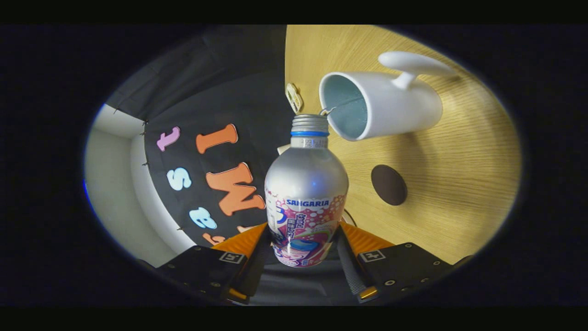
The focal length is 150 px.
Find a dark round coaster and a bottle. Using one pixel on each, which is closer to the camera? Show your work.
Dark round coaster: pixel (388, 184), depth ≈ 20.2 cm
Bottle: pixel (307, 180), depth ≈ 9.2 cm
Depths: 9.2 < 20.2
Answer: bottle
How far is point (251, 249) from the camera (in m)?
0.089
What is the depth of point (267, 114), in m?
0.794
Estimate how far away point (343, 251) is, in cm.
9.4
